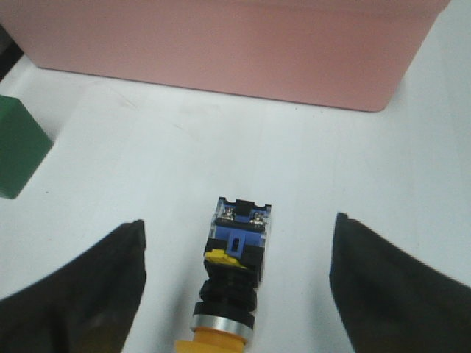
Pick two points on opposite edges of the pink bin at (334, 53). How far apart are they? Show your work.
True size ≈ 29.5 cm
Edge pixels: (28, 55), (413, 55)
Size in the image = 413 − 28 = 385 px
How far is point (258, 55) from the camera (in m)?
0.240
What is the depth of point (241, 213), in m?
0.191
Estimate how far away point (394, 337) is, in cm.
7.7
